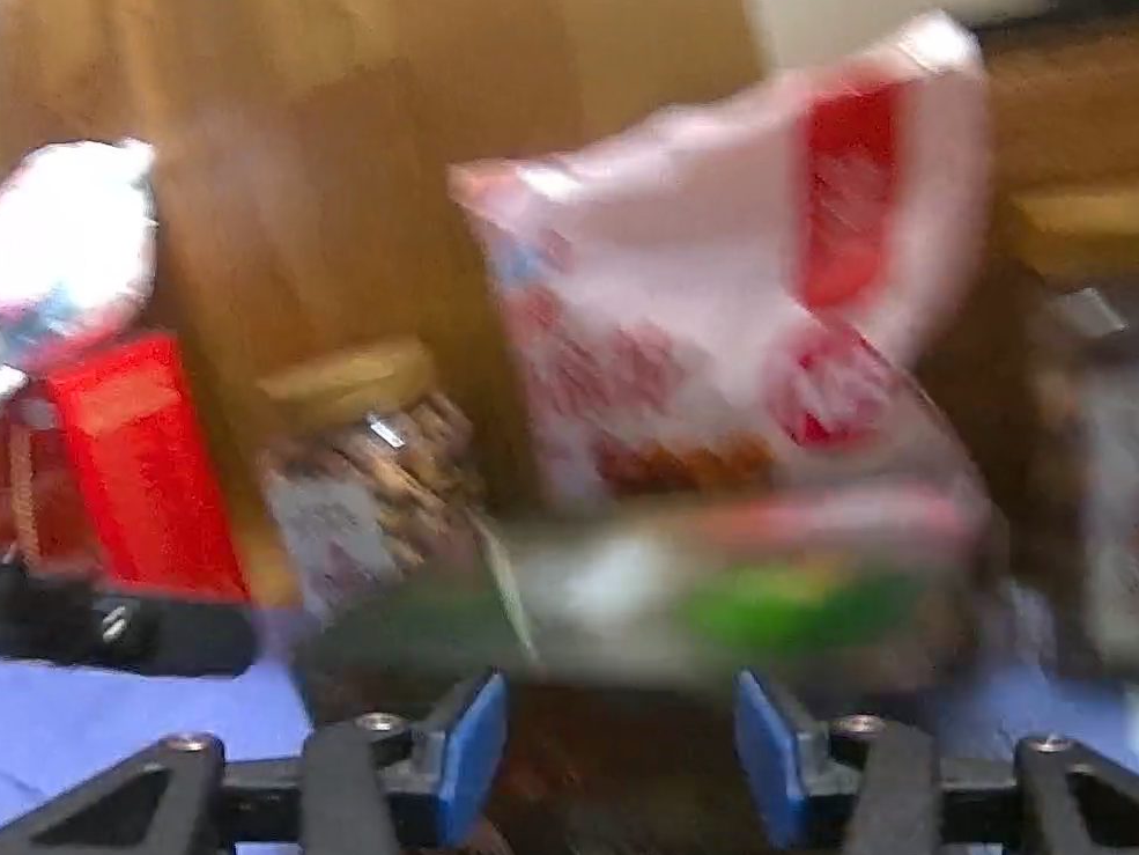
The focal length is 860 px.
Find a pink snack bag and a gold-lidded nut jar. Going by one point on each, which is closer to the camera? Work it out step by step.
Pink snack bag: at (726, 290), depth ~ 31.2 cm
Gold-lidded nut jar: at (365, 473), depth ~ 38.9 cm
Compare the depths: 31.2 < 38.9
Closer: pink snack bag
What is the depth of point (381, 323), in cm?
46.4
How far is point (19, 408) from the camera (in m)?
0.438
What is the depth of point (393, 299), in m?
0.455
